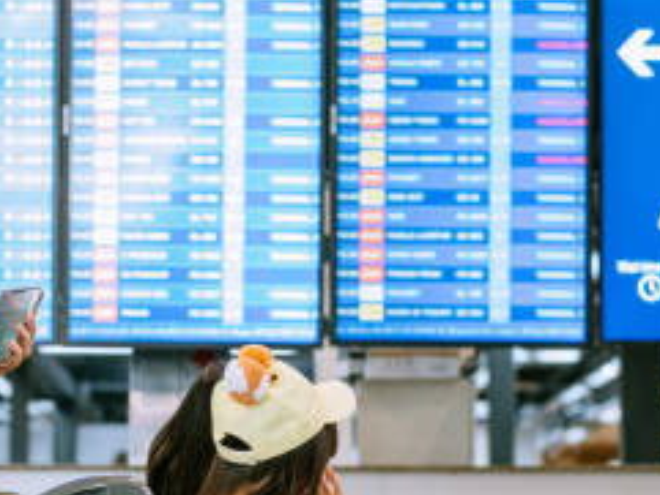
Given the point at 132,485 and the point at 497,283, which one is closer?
the point at 132,485

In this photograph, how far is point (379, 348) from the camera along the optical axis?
5.01 meters

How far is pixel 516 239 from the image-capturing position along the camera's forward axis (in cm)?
504

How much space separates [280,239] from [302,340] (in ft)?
0.98

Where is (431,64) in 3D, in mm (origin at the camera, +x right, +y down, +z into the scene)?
(294, -532, 5097)

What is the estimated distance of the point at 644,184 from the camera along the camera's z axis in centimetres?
508

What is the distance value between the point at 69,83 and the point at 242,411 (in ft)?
8.42

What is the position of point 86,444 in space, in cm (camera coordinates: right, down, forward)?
(-137, 111, 979)

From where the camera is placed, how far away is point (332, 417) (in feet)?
9.05

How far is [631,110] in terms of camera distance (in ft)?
16.8

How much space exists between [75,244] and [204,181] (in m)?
0.41

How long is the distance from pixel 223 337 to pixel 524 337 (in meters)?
0.86

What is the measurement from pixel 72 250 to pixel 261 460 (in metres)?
2.37

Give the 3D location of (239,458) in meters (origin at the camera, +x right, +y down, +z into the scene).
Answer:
(-0.14, 0.33, 2.71)

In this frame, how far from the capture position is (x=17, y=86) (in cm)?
507

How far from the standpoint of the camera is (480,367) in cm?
594

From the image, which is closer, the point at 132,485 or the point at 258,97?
the point at 132,485

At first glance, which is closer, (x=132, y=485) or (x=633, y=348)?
(x=132, y=485)

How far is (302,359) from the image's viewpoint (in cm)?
562

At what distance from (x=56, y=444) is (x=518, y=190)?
18.7 ft

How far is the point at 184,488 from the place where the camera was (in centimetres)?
296
